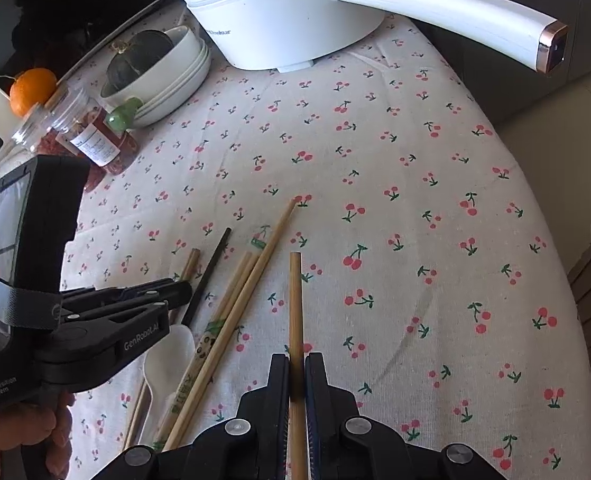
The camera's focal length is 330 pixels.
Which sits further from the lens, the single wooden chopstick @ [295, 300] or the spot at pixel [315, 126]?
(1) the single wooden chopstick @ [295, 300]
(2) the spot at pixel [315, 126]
(2)
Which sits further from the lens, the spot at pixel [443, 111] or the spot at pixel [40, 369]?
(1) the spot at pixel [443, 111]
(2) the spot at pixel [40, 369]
(1)
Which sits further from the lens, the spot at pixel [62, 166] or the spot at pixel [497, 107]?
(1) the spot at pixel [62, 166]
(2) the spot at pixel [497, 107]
(2)
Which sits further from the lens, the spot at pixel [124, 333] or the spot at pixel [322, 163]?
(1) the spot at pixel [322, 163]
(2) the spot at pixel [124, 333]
(1)
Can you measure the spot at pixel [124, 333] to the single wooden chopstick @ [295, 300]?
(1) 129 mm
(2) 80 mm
(2)
